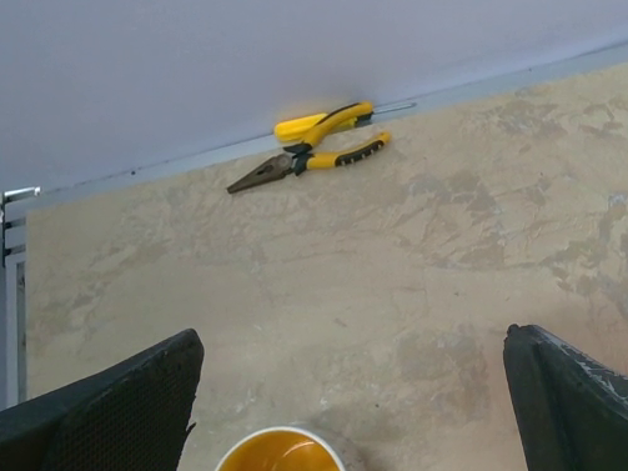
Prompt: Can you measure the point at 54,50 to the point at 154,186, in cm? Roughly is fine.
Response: My estimate is 15cm.

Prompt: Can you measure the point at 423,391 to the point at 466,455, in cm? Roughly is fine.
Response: My estimate is 6cm.

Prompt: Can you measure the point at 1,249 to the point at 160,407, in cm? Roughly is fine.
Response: My estimate is 54cm.

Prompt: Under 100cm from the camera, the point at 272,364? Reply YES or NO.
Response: YES

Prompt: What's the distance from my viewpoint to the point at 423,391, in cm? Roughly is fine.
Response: Its depth is about 44cm.

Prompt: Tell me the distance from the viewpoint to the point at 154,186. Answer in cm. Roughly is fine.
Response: 56cm, roughly.

